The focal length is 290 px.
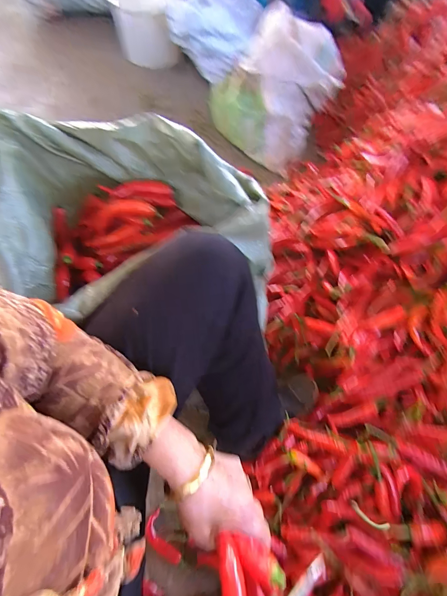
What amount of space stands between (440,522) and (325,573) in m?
0.20

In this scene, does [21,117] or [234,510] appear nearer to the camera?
[234,510]

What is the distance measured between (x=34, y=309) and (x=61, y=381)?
72 mm

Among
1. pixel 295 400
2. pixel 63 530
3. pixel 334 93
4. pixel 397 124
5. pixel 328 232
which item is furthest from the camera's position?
pixel 334 93

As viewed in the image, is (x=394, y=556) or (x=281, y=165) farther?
(x=281, y=165)

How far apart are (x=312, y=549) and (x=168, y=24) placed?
1658 mm

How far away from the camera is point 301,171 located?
975 millimetres

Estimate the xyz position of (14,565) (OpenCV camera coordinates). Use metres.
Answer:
(-0.106, 0.137, 0.148)

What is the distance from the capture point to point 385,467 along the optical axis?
452 millimetres

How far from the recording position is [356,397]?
534 millimetres

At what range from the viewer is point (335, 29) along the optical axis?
1.45m

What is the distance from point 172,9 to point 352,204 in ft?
3.59

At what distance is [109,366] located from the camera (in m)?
0.31

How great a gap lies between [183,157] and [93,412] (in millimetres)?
367

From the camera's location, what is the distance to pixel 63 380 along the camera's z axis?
0.28 meters

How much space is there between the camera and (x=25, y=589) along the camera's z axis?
0.15 meters

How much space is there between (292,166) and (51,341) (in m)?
0.97

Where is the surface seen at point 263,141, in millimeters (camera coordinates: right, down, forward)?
(136, -517, 1004)

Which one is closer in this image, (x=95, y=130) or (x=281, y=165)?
(x=95, y=130)

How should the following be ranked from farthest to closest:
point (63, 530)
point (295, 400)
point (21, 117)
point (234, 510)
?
1. point (295, 400)
2. point (21, 117)
3. point (234, 510)
4. point (63, 530)

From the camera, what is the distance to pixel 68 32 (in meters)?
1.68

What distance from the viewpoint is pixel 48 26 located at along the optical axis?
66.52 inches

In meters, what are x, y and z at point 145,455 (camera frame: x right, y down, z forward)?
(-0.074, 0.153, 0.280)
